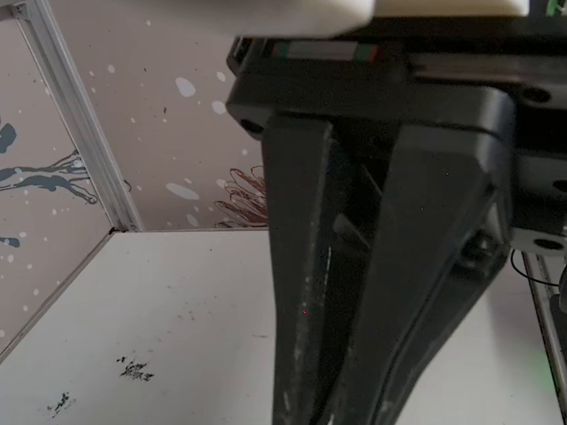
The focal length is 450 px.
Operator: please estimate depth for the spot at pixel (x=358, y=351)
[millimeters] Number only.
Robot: 99
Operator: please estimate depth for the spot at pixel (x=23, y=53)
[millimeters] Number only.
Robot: 756
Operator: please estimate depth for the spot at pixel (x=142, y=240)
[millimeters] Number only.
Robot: 852
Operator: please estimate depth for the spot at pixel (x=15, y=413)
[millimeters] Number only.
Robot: 589
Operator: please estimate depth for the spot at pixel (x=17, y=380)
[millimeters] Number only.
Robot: 635
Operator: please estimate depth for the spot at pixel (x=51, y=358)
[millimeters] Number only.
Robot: 653
